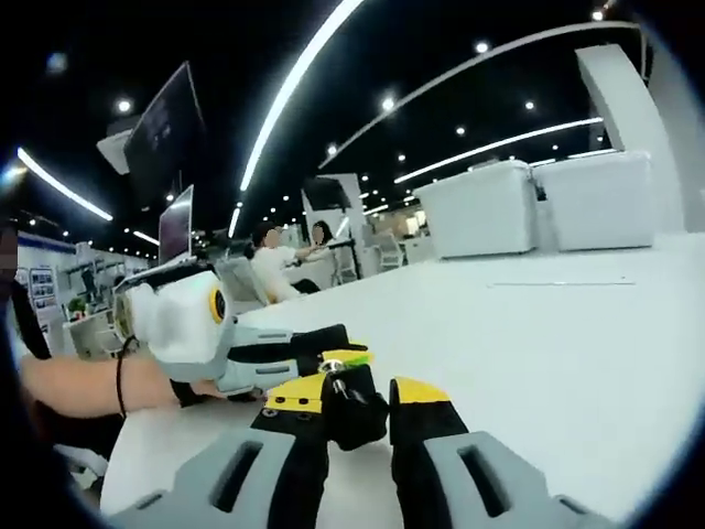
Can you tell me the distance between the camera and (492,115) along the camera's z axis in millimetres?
3134

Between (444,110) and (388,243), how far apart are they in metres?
2.552

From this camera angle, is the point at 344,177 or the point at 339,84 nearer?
the point at 339,84

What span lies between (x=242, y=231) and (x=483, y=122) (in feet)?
18.633

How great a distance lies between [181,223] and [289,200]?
15.709 ft

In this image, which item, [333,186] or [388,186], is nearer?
[333,186]

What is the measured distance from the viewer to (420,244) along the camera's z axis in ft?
9.680

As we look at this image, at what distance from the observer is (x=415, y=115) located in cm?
326.6

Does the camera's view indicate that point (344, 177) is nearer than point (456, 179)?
No

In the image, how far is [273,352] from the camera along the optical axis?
0.178 m

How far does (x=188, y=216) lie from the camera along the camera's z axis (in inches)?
22.45

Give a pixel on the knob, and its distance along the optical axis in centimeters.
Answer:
(353, 402), 8.9 centimeters

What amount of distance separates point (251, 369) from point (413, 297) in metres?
0.336

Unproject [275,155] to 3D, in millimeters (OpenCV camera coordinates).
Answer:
(-1515, -1921, 3546)

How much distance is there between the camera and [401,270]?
0.772 metres

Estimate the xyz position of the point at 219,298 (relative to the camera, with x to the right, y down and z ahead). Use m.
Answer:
(-0.106, 0.024, 0.148)

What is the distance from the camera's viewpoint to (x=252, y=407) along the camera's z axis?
0.159 metres

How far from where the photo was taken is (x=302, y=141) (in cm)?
339.9
